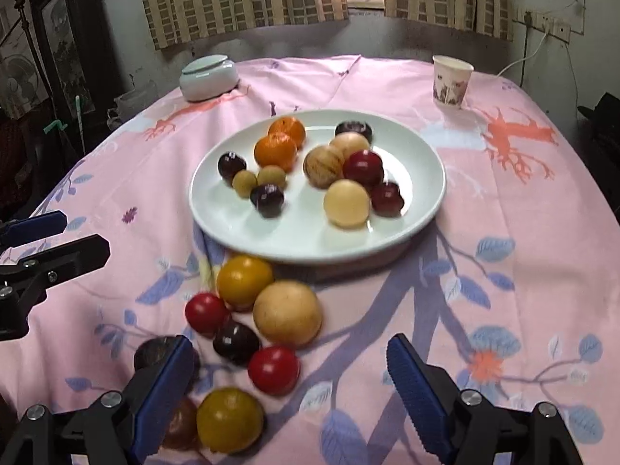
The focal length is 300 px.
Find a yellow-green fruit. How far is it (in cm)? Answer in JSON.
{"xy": [230, 418], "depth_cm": 13.9}
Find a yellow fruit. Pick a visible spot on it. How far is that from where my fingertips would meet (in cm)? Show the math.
Where the fingertips would meet: at (294, 342), depth ~ 12.9 cm
Yellow fruit: at (243, 275), depth ~ 20.4 cm
Forward = object depth - fingertip depth = 20.4 - 12.9 = 7.5 cm
Right of the fingertips ~ -3.5 cm
Down from the fingertips ~ -2.7 cm
Straight-line distance = sqrt(forward**2 + right**2 + down**2) = sqrt(7.5**2 + (-3.5)**2 + (-2.7)**2) = 8.7 cm
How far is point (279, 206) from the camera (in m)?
0.264
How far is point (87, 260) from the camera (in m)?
0.124
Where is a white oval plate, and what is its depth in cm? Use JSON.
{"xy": [299, 236], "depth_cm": 25.2}
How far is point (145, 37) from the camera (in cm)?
107.9
